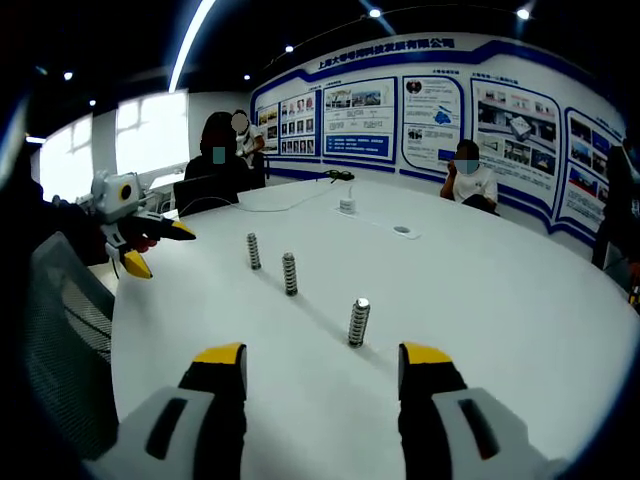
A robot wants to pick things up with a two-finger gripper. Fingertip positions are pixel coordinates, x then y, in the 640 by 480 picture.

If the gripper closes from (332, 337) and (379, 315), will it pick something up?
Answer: Yes

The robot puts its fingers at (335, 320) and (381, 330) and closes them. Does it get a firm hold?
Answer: Yes

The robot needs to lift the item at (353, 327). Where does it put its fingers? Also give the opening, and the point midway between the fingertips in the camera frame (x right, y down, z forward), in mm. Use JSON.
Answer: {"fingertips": [[335, 317], [381, 334]], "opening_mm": 48, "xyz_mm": [32, 74, 187]}

